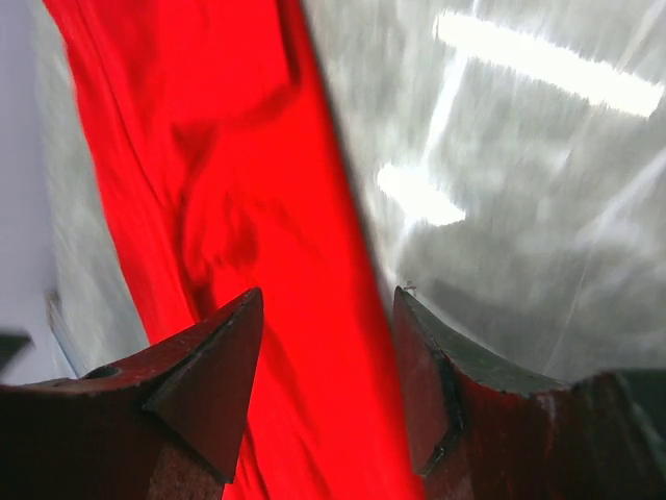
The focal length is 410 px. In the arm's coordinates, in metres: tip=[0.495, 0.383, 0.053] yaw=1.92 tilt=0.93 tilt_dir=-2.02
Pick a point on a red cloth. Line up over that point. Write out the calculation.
Red cloth: at (227, 200)
Spot straight below the gripper: (373, 280)
Offset right in the image ≈ -0.096 m
Offset up in the image ≈ 0.024 m
Image right, in the arm's axes = (cos(yaw), sin(yaw)) = (cos(1.92), sin(1.92)) = (-0.342, 0.940)
Image up, in the arm's axes = (-sin(yaw), cos(yaw)) = (-0.940, -0.342)
Move = offset right × image right + offset up × image up = -0.096 × (-0.342, 0.940) + 0.024 × (-0.940, -0.342) = (0.010, -0.098) m
Goal = tip + move = (0.495, 0.383) + (0.010, -0.098) = (0.505, 0.285) m
Length of the move = √(0.010² + (-0.098)²) = 0.099 m
Already lined up (within 0.02 m)? 0.099 ≥ 0.02, so no
